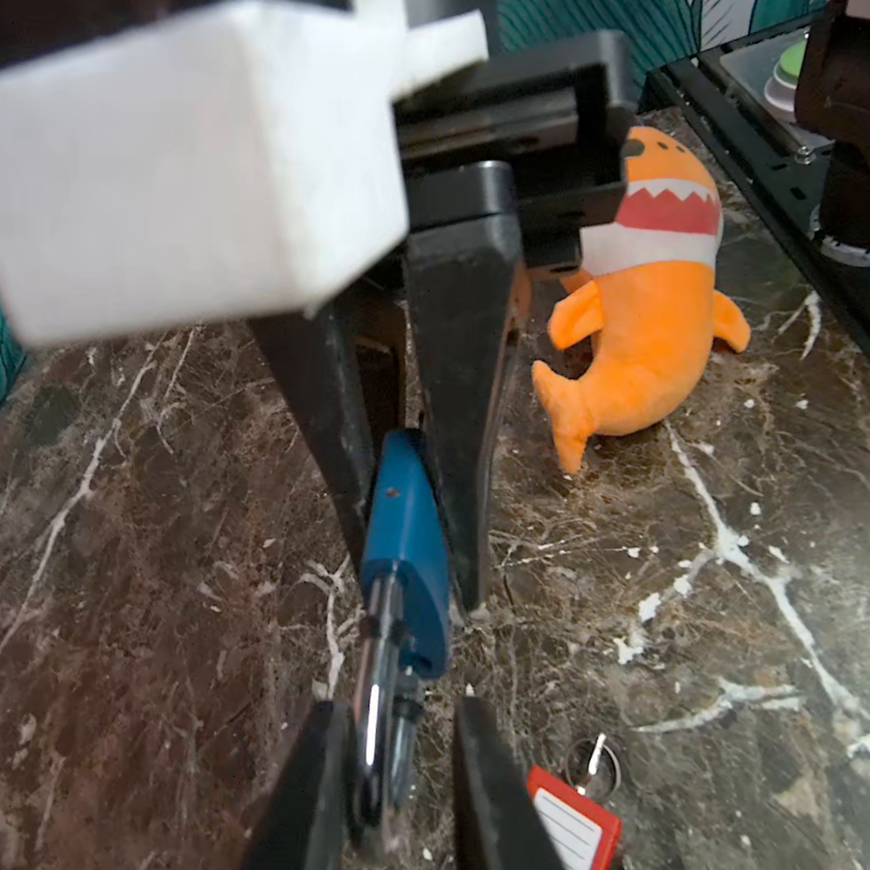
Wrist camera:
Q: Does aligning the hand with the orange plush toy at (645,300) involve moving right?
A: yes
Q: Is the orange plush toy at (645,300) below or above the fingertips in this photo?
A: above
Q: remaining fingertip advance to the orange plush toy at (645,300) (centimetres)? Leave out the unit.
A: 27.3
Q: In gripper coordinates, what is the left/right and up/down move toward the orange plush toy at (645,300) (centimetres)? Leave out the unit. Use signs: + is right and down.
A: [15.3, 2.8]
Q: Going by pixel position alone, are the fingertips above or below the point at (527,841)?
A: above
